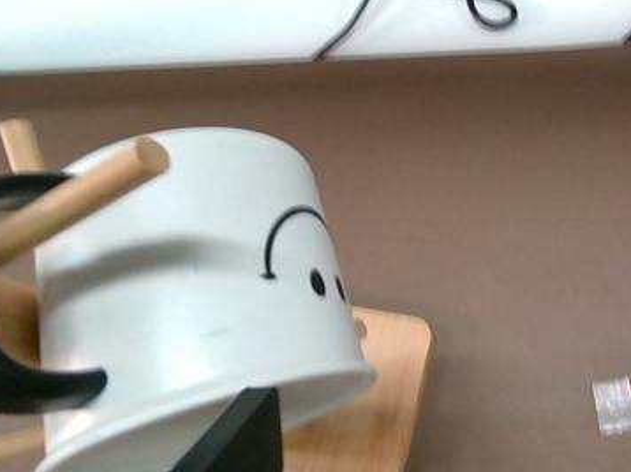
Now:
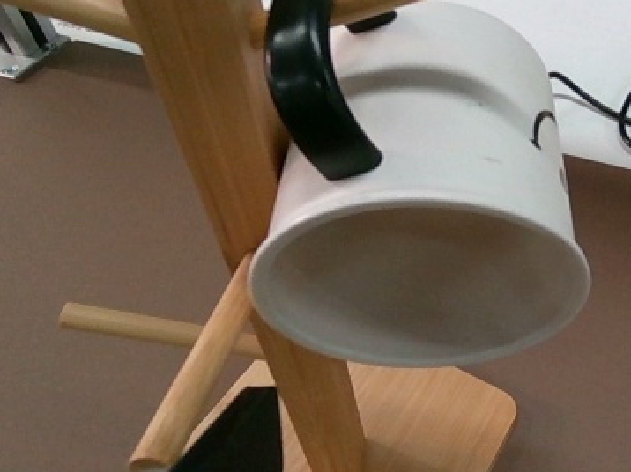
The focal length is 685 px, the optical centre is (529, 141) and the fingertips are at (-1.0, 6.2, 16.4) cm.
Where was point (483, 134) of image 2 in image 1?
[204, 305]
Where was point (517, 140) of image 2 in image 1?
[244, 287]
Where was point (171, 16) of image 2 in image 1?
out of view
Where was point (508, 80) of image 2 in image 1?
[224, 214]
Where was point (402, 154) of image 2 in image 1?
[125, 365]
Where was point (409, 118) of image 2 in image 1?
[125, 318]
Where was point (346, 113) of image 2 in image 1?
[35, 373]
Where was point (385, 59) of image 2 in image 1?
[89, 247]
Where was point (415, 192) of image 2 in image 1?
[144, 414]
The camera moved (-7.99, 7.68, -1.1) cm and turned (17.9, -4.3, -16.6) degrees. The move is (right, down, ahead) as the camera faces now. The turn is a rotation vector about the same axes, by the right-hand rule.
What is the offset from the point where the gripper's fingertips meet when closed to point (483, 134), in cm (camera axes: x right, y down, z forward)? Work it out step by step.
In image 1: (204, 305)
Lens distortion: small
With the camera's turn undone = (204, 305) rotated by (-17.9, 4.3, 16.6) degrees = (166, 437)
Disparity in x = 166 - 483 = -317 px
Pixels from centre = 166 - 529 = -363 px
Depth = (focal length × move right - pixels from centre × move ahead) / disparity = (685 × (-7.99) - (-363) × (-1.1)) / (-317) = (-5473.15 - 399.3) / (-317) = -5872.45 / (-317) = 18.5 cm
Right of the camera = (x - centre x) × depth / focal length = (483 - 529) × 18.5 / 685 = -1.2 cm
Down from the camera = (y - centre y) × depth / focal length = (134 - 141) × 18.5 / 685 = -0.2 cm
Offset = (right, down, depth) - fingertips = (-1.2, -0.2, 18.5) - (-1.0, 6.2, 16.4) = (-0.2, -6.4, 2.1) cm
Would the fingertips close on that exact spot? no
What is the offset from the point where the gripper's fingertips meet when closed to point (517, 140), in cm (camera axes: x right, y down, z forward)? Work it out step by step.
In image 1: (244, 287)
Lens distortion: small
With the camera's turn undone = (244, 287) rotated by (-17.9, 4.3, 16.6) degrees = (213, 431)
Disparity in x = 213 - 517 = -304 px
Pixels from centre = 213 - 529 = -316 px
Depth = (focal length × move right - pixels from centre × move ahead) / disparity = (685 × (-7.99) - (-316) × (-1.1)) / (-304) = (-5473.15 - 347.6) / (-304) = -5820.75 / (-304) = 19.1 cm
Right of the camera = (x - centre x) × depth / focal length = (517 - 529) × 19.1 / 685 = -0.3 cm
Down from the camera = (y - centre y) × depth / focal length = (140 - 141) × 19.1 / 685 = 0.0 cm
Offset = (right, down, depth) - fingertips = (-0.3, 0.0, 19.1) - (-1.0, 6.2, 16.4) = (0.7, -6.2, 2.7) cm
Would the fingertips close on that exact spot? no
